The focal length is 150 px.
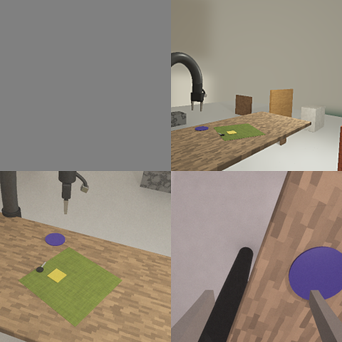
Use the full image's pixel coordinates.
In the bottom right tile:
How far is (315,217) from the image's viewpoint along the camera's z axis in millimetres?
190

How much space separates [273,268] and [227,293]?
1.053 feet

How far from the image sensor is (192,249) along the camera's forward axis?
3.151ft

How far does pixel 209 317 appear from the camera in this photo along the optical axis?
1.368ft

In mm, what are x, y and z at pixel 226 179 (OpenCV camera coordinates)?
(-154, -399, 803)

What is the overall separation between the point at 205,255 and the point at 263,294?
805mm

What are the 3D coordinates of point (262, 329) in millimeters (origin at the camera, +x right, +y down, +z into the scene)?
(10, 127, 266)

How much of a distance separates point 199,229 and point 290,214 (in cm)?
81.7

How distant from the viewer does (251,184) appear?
804 mm

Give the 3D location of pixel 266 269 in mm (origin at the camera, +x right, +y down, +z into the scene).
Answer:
(14, 18, 222)

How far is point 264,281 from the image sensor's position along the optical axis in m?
0.23

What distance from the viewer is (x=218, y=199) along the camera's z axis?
0.84m

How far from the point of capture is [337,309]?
9.52 inches

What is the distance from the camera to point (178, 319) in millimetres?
1180

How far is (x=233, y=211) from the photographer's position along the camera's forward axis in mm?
861

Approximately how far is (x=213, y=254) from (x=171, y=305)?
1.728ft

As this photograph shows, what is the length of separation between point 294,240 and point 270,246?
3.3 centimetres

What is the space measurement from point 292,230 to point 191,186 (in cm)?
81.0
